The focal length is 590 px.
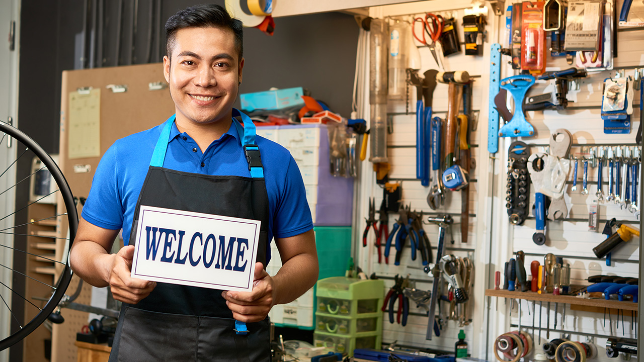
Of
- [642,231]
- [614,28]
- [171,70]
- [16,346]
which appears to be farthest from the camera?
[16,346]

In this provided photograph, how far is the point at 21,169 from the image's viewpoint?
17.0 ft

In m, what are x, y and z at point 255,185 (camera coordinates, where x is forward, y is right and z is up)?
(1.65, -0.19, -0.01)

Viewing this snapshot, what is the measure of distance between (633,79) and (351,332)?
2.27 m

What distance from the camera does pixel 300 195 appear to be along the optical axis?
5.75 feet

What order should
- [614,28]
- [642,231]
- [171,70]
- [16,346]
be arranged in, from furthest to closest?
1. [16,346]
2. [614,28]
3. [642,231]
4. [171,70]

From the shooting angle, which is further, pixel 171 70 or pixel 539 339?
pixel 539 339

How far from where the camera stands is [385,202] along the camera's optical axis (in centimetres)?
410

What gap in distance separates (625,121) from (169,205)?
2853 mm

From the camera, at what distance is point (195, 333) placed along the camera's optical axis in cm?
158

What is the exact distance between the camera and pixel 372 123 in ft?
13.6

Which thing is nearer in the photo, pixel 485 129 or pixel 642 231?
pixel 642 231

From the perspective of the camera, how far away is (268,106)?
425cm

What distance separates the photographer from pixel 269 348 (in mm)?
1699

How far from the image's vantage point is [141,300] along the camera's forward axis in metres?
1.61

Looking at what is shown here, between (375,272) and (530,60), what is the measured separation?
5.67ft

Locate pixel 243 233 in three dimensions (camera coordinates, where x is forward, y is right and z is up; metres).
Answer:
(1.47, -0.20, -0.13)

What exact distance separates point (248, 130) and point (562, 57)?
2.63 m

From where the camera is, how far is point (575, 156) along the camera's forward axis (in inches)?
140

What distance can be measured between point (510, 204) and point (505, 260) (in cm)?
36

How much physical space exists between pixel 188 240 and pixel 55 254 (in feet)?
12.9

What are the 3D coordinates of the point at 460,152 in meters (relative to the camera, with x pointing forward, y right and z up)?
(3.88, 0.91, 0.19)

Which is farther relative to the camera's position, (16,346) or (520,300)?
(16,346)
